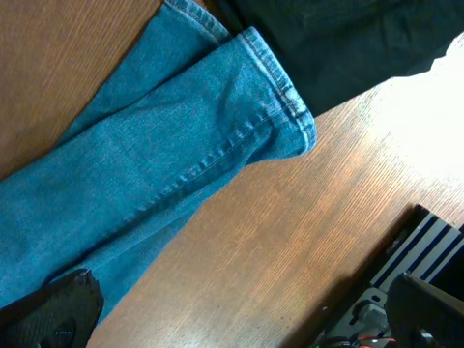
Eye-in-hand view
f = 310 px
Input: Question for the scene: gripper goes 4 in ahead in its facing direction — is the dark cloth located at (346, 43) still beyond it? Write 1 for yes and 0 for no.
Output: 1
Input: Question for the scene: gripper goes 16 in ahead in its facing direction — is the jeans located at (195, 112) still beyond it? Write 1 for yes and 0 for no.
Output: 0
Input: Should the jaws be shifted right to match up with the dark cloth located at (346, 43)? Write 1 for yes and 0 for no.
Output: 1
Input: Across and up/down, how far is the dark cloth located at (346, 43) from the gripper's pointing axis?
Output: right 3.4 in, up 2.4 in
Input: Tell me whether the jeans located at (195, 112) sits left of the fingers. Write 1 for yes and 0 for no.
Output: 1
